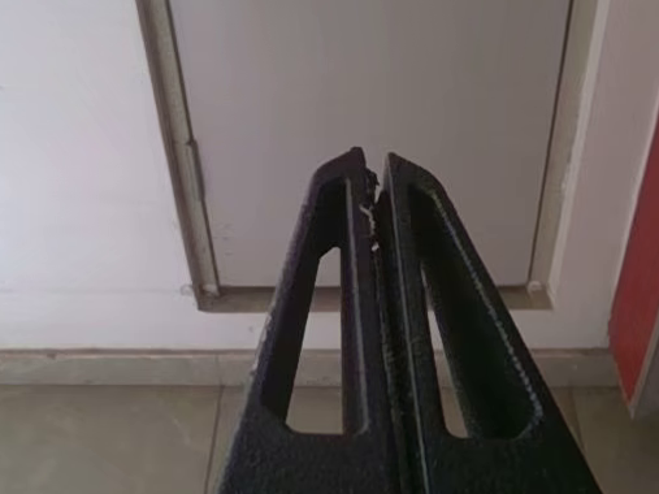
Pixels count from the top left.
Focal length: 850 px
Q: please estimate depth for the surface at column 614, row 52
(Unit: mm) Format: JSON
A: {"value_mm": 1050}
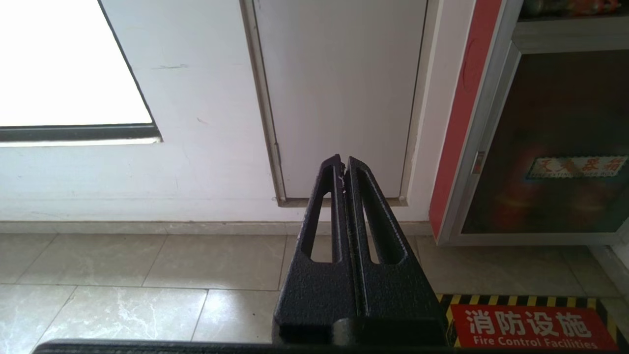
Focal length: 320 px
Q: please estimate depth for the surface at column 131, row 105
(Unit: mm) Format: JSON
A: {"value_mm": 1216}
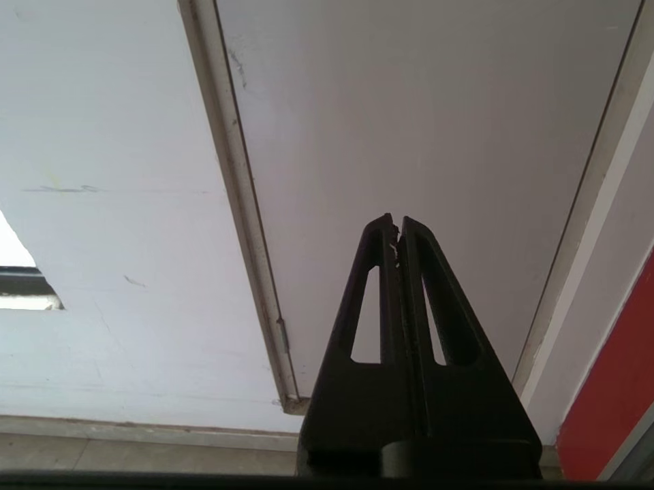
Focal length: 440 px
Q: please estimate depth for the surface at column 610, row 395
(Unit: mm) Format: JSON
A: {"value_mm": 760}
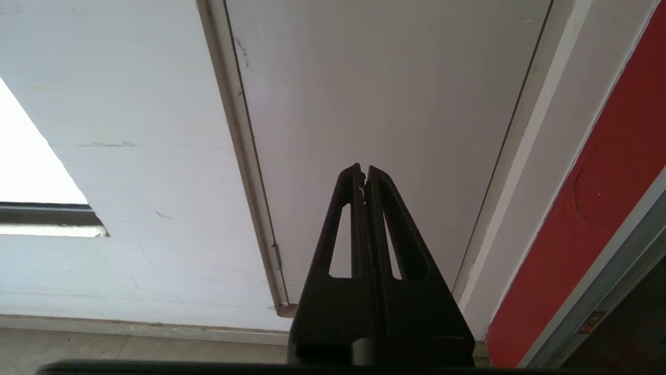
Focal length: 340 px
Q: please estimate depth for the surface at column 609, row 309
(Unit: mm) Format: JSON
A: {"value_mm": 613}
